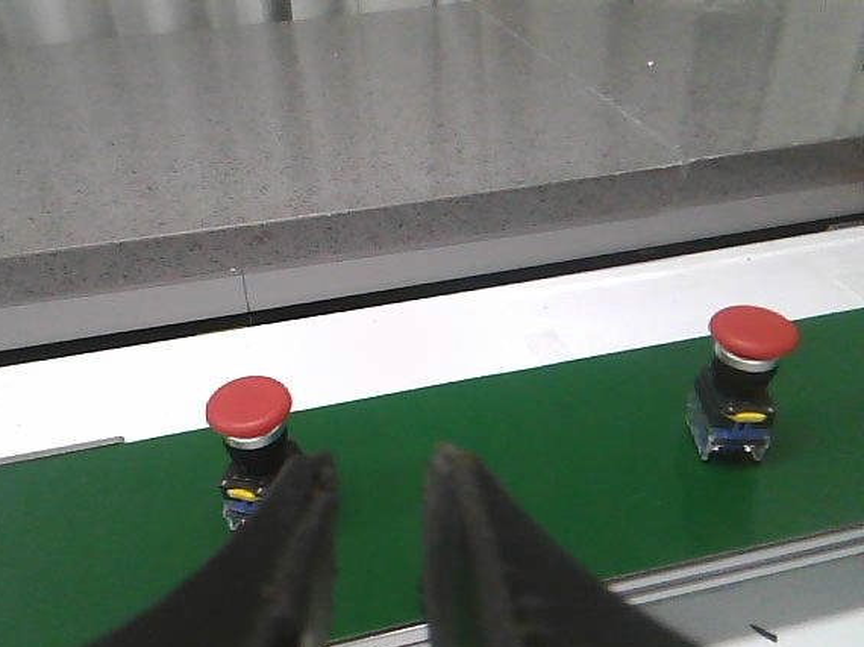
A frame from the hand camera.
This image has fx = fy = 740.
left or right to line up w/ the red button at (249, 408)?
left
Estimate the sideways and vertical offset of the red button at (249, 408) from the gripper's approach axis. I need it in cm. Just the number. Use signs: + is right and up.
(-5.2, -6.7)
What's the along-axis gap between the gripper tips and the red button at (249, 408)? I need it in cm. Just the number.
18.5
